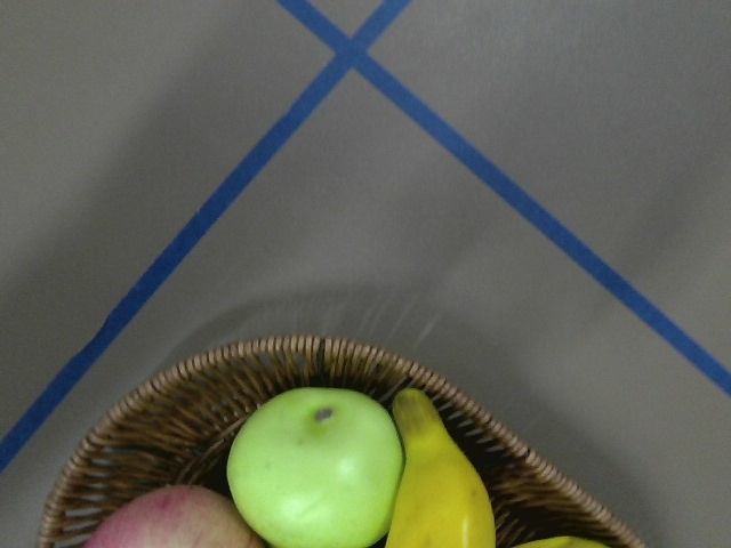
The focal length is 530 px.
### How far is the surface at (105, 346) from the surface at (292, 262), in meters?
0.103 m.

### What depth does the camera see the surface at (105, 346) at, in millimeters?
264 mm.

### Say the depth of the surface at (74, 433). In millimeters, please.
267 mm.

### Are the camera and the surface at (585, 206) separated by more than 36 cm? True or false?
False.

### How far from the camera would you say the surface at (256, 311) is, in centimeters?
26.5 cm.

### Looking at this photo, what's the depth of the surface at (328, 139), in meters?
0.259 m.

